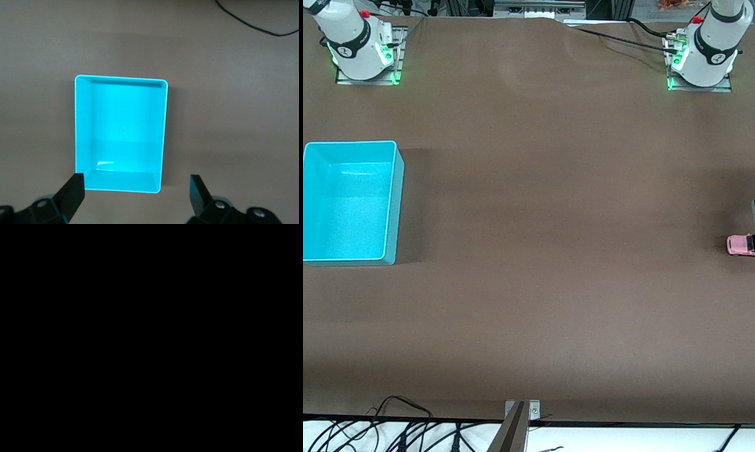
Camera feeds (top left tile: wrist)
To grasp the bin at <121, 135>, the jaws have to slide left.
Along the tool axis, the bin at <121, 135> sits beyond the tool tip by 38.6 cm.
